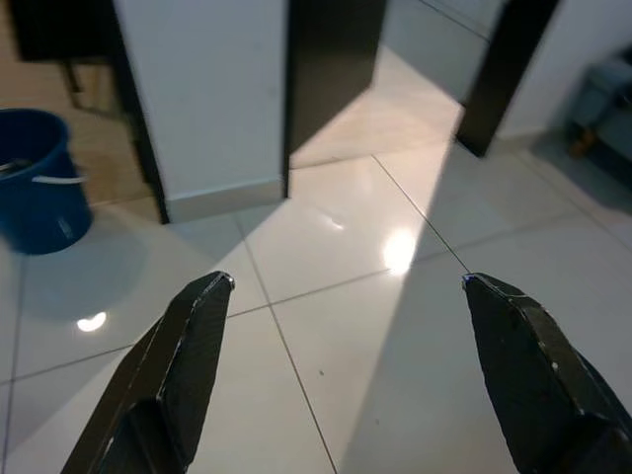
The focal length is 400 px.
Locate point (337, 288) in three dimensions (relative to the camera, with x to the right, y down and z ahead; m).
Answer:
(0.046, 0.142, 1.076)

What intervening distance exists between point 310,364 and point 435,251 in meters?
0.52

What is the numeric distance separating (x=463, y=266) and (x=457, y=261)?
22 millimetres

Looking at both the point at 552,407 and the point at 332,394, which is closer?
the point at 552,407

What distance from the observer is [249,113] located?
1.02 metres

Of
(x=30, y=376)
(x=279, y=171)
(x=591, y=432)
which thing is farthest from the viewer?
(x=279, y=171)

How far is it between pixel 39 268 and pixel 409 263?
0.99m

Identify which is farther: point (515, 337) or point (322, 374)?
point (322, 374)

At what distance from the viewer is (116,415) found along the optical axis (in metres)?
0.06

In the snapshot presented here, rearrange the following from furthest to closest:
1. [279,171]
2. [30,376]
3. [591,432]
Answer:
[279,171] > [30,376] > [591,432]

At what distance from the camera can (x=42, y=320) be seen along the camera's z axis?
93.7cm

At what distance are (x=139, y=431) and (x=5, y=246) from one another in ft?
4.24

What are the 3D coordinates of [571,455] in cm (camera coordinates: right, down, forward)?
(4.3, 3.8, 6.9)

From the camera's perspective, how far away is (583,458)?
6.8 cm

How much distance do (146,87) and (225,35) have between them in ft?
0.68

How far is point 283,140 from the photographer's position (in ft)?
3.67

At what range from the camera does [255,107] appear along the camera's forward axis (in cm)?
101.1

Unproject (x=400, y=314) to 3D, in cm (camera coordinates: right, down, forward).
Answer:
(20.6, 20.3, 103.6)

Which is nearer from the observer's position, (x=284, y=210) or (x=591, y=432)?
(x=591, y=432)

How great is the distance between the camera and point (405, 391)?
904mm

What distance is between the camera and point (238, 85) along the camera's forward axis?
955 mm

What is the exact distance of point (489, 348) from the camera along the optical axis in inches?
3.81

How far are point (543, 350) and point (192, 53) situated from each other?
95.0 centimetres
